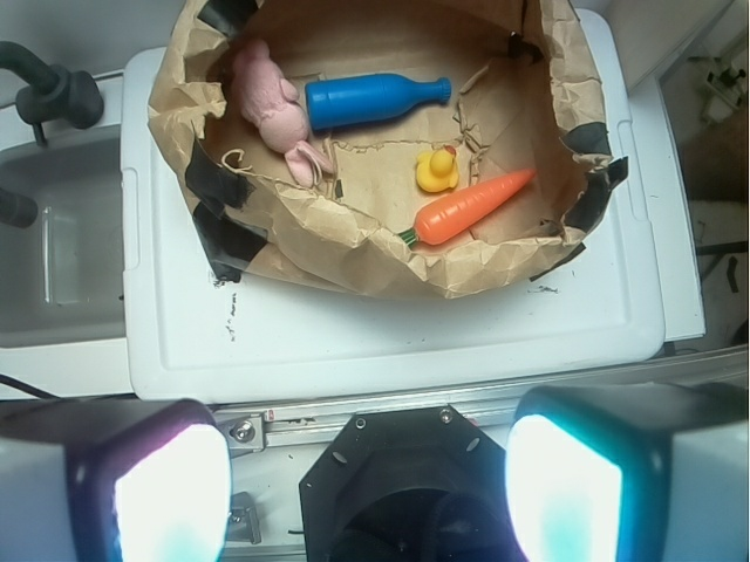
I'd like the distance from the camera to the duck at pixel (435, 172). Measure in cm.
About 28.4 cm
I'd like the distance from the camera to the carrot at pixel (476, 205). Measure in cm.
About 27.9 cm
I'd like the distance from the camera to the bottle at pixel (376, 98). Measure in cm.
About 27.9 cm
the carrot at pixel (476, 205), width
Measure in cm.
About 2.5 cm
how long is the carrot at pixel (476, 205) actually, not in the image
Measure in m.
About 0.100 m
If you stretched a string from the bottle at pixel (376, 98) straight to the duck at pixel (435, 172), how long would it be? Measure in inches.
About 2.7 in
